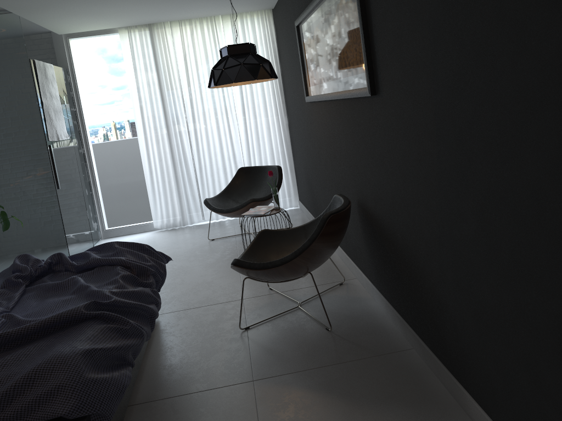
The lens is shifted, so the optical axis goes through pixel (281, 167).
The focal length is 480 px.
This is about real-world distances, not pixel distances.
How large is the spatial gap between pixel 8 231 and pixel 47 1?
7.31ft

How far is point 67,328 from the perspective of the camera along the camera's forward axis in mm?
2141

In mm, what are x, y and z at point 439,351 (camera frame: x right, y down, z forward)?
(724, 842, 2217)

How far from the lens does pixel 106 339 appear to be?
208 cm

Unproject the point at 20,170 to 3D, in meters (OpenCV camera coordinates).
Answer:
(-2.52, 0.03, 4.67)

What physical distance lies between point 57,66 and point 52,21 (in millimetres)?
657

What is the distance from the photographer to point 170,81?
5.80 metres

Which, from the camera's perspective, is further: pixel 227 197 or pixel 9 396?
pixel 227 197

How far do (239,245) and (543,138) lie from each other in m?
3.91

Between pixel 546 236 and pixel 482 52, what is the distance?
1.88 feet

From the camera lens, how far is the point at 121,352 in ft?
6.80

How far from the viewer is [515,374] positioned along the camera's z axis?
5.21ft

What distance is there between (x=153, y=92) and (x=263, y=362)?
405 centimetres

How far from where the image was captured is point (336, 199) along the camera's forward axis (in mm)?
3326

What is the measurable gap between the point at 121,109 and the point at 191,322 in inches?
137

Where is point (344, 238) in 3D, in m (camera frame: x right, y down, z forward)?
(0.51, 0.57, 3.85)

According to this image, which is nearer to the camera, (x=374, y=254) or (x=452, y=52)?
(x=452, y=52)

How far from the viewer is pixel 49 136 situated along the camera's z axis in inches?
187

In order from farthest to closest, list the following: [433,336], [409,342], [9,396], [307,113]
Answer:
[307,113]
[409,342]
[433,336]
[9,396]

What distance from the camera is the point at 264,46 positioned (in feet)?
19.5

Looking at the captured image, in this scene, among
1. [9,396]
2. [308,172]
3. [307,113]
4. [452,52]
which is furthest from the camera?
[308,172]

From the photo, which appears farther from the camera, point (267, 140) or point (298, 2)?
point (267, 140)

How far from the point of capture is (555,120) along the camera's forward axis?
121 cm
